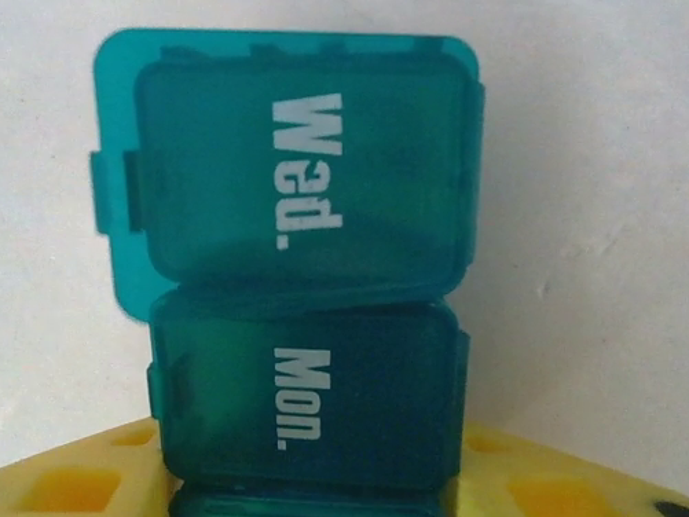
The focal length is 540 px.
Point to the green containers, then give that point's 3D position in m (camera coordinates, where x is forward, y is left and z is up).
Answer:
(303, 212), at (0.061, 0.005, 0.005)

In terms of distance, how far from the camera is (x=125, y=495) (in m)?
0.064

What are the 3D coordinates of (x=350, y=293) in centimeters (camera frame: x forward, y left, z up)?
(6.3, -0.1, -0.4)

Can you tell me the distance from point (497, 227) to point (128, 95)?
57 millimetres

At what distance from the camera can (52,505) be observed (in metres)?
0.069

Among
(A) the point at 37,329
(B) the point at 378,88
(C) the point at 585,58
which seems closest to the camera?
(B) the point at 378,88

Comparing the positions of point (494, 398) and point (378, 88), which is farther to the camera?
point (494, 398)

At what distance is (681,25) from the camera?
0.075 meters

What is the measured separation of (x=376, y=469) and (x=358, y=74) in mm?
48

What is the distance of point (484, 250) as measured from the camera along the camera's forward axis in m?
0.087

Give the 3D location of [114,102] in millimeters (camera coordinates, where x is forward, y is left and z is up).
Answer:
(60, 26, 18)

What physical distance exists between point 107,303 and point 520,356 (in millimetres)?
77

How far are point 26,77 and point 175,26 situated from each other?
0.033 meters

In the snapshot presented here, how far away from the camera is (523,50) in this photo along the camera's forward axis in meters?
0.080

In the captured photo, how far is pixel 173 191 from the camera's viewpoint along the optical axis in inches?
2.41

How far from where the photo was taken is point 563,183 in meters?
0.082

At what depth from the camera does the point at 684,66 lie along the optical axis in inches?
3.00

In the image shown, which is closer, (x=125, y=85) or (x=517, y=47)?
(x=125, y=85)
